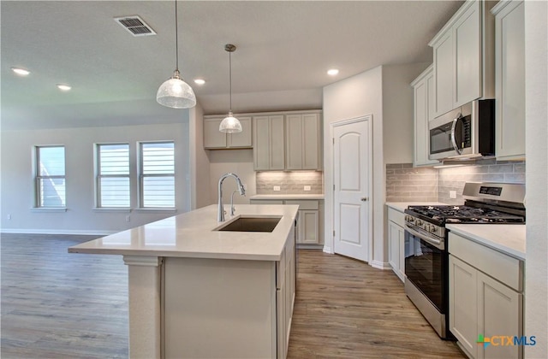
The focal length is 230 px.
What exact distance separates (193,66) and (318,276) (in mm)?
3220

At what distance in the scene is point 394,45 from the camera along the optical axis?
2.66 meters

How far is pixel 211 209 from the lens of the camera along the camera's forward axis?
2721mm

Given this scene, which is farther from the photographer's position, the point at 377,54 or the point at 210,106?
the point at 210,106

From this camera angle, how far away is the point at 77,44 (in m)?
2.59

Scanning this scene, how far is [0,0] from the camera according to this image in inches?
75.6

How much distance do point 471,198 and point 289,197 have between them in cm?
245

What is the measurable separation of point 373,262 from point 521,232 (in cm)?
202

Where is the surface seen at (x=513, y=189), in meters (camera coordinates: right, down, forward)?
(1.90, 0.08, 1.85)

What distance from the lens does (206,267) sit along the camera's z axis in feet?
4.20

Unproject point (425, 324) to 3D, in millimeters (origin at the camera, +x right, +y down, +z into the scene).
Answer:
(1286, 1228, 1970)

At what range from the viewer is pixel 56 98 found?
436cm

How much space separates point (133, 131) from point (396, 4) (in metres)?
5.37

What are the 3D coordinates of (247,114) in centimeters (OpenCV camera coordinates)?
(-52, -126, 447)

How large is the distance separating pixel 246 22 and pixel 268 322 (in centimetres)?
249

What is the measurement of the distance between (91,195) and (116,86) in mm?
2970

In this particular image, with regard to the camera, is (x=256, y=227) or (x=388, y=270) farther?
(x=388, y=270)

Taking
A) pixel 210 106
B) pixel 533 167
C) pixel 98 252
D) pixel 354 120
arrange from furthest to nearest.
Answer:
pixel 210 106, pixel 354 120, pixel 98 252, pixel 533 167

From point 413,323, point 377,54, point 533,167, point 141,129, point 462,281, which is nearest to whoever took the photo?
point 533,167

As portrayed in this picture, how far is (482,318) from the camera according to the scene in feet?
4.55

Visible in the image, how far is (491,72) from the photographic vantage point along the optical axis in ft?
5.49

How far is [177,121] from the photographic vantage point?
16.8 ft
